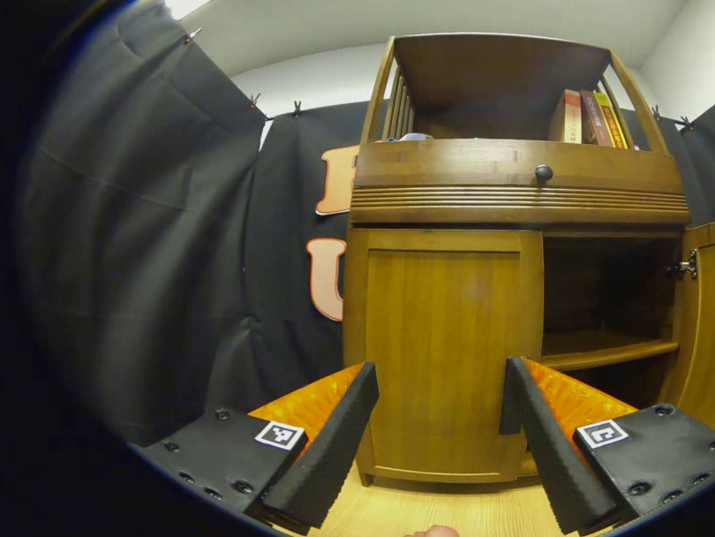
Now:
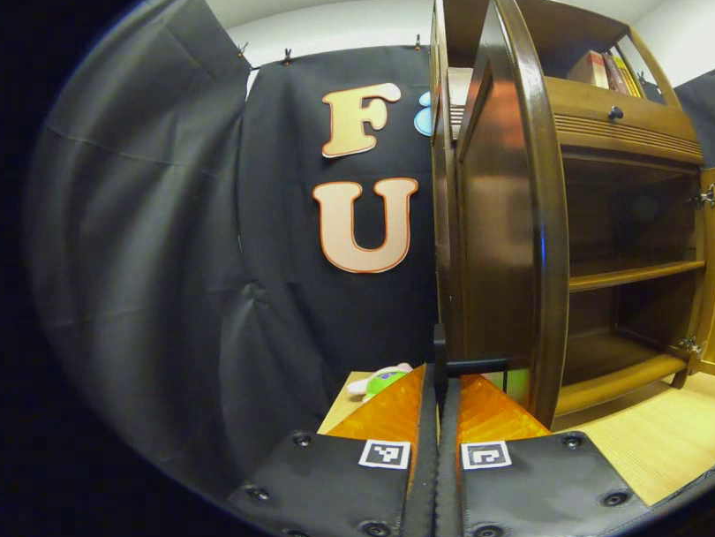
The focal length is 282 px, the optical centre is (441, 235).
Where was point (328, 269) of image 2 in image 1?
[315, 315]
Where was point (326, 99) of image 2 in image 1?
[324, 156]
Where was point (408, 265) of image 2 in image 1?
hidden
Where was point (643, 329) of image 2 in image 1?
hidden
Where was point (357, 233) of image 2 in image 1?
[340, 286]
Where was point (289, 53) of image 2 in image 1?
[298, 105]
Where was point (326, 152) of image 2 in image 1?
[319, 209]
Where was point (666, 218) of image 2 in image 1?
[646, 287]
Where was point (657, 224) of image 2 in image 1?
[638, 293]
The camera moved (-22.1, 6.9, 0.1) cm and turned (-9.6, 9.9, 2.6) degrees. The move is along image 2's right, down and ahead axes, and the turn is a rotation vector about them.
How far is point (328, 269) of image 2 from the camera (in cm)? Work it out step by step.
Same point in image 1: (315, 315)
Lens distortion: too large to triangulate
Depth by eye ≈ 85.4 cm
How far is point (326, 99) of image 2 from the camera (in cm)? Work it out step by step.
Same point in image 1: (324, 156)
Lens distortion: too large to triangulate
Depth by eye ≈ 82.9 cm
